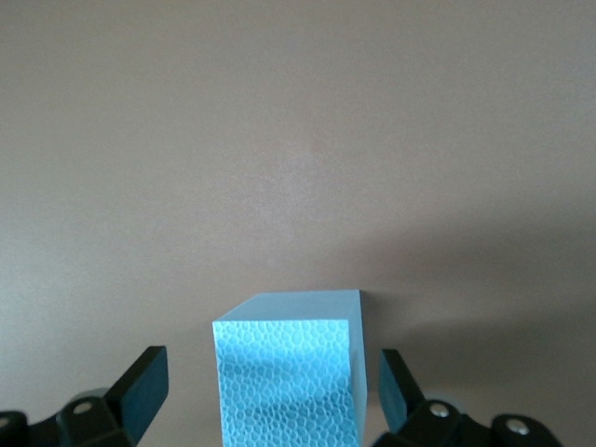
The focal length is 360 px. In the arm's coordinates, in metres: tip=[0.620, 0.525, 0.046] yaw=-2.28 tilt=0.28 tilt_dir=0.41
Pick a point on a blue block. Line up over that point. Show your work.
Blue block: pixel (288, 372)
Spot straight below the gripper: (276, 356)
Gap right in the image ≈ 0.009 m
Gap up in the image ≈ -0.001 m
Image right, in the arm's axes = (cos(yaw), sin(yaw)) = (cos(-2.28), sin(-2.28)) = (-0.651, -0.759)
Image up, in the arm's axes = (-sin(yaw), cos(yaw)) = (0.759, -0.651)
Move = gap right × image right + gap up × image up = 0.009 × (-0.651, -0.759) + (-0.001) × (0.759, -0.651) = (-0.007, -0.006) m
Goal = tip + move = (0.620, 0.525) + (-0.007, -0.006) = (0.613, 0.519) m
Length of the move = √((-0.007)² + (-0.006)²) = 0.009 m
Already lined up (within 0.02 m)? 0.009 < 0.02, so yes
